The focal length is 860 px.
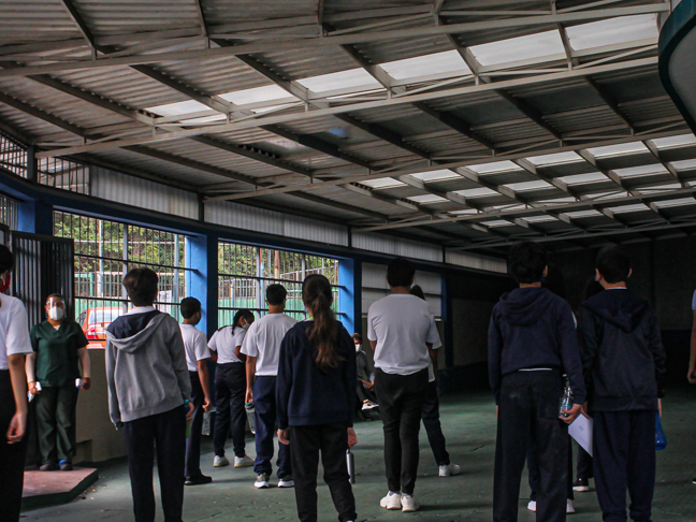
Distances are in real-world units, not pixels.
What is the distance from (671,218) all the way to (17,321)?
53.9 ft

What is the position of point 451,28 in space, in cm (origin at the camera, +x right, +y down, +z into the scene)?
(82, -182, 677)

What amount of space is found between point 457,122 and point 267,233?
545 centimetres

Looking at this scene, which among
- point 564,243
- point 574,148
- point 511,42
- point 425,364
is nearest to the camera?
point 425,364

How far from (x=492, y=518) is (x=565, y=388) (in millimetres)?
949

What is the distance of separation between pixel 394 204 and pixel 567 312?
35.4 feet

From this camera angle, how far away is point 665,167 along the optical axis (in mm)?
12859

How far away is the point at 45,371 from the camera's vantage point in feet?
27.5

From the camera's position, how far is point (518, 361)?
4761 mm

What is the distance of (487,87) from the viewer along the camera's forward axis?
847cm

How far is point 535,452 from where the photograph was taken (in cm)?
474

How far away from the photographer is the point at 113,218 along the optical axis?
38.3 feet

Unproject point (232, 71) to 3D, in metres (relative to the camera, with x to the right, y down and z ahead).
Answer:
(-1.08, -1.78, 8.25)

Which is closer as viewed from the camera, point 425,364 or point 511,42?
point 425,364

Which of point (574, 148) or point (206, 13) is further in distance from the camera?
point (574, 148)

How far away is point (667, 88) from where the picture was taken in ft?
24.4

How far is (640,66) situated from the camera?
8.10 meters

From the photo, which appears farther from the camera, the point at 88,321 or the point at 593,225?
the point at 593,225

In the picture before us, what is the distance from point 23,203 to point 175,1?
4.56 meters

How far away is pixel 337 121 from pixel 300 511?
612 centimetres

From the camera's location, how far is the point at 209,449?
10.6 m

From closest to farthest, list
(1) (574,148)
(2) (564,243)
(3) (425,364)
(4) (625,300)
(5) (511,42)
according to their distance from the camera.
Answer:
(4) (625,300) → (3) (425,364) → (5) (511,42) → (1) (574,148) → (2) (564,243)

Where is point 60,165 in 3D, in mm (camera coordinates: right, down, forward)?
(-3467, -1143, 10673)
